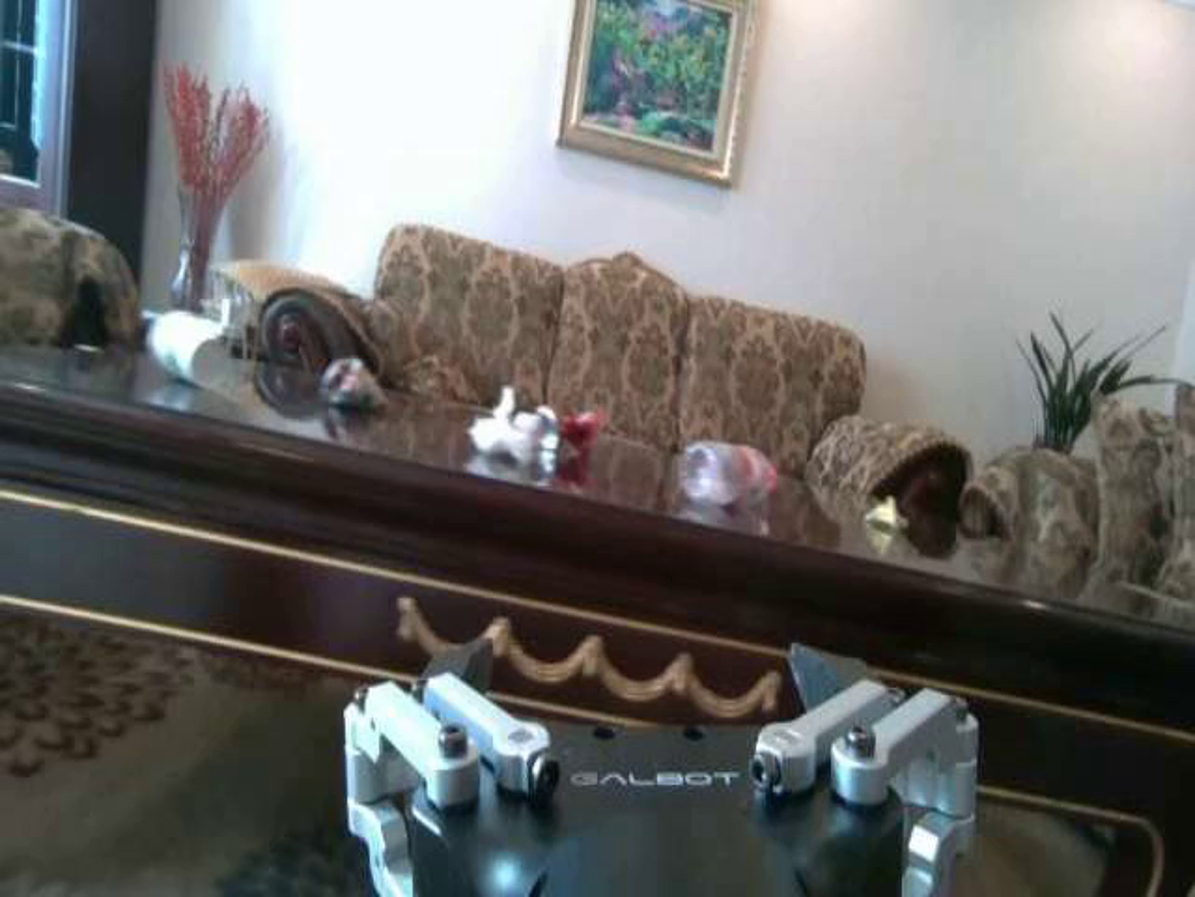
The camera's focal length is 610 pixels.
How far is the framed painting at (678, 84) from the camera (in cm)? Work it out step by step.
Actual span: about 78.9 cm
Opposite edges: (567, 71), (743, 93)
Span in the image = sqrt((743 - 567)^2 + (93 - 71)^2) = 177 px
Distance = focal length * actual span / span in the image = 610 * 78.9 / 177 = 271.9 cm
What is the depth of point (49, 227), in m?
1.347
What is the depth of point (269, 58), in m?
2.662
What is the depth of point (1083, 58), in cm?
276.6
